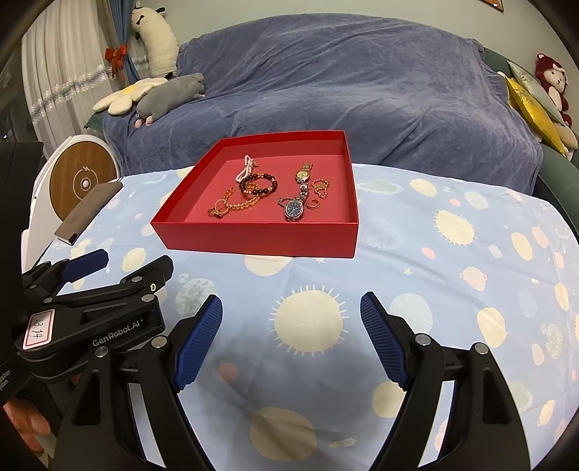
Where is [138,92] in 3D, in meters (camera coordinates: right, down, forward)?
(-0.861, -0.811, 0.851)

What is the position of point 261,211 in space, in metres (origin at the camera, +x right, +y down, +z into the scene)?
(-0.038, -0.032, 0.300)

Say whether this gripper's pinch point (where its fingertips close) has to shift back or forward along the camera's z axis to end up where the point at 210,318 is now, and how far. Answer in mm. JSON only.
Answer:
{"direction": "back", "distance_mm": 36}

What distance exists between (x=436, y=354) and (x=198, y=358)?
8.9cm

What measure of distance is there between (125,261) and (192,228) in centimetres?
14.6

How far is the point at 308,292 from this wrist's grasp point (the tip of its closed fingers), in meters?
0.084

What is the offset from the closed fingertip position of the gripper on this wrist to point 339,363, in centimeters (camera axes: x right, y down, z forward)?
(3.9, 6.8, 2.9)

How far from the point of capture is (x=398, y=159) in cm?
68.8

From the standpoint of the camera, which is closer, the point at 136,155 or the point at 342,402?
the point at 342,402

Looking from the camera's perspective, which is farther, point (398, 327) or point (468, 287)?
point (468, 287)

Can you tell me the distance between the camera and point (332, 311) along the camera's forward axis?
19.3cm

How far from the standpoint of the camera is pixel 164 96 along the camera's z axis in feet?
2.884

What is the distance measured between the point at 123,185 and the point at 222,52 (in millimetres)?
1198

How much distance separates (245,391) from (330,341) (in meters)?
0.085

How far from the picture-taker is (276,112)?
72.0 cm

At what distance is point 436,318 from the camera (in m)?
0.167

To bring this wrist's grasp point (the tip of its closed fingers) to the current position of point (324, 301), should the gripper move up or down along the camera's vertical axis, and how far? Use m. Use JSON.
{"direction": "down", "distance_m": 0.025}

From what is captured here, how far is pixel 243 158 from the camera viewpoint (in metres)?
0.419

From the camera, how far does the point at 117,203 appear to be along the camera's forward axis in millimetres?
388

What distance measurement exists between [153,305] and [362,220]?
0.788 ft

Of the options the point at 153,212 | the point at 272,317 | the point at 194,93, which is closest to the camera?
the point at 272,317

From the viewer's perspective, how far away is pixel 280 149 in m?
0.396

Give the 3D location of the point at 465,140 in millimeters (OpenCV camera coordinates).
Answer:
(648, -349, 572)

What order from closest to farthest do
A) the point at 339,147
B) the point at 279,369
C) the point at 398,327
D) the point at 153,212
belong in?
1. the point at 398,327
2. the point at 279,369
3. the point at 153,212
4. the point at 339,147

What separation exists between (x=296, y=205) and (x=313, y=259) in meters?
0.078

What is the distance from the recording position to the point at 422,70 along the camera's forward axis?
0.754m

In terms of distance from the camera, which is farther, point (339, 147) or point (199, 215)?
point (339, 147)
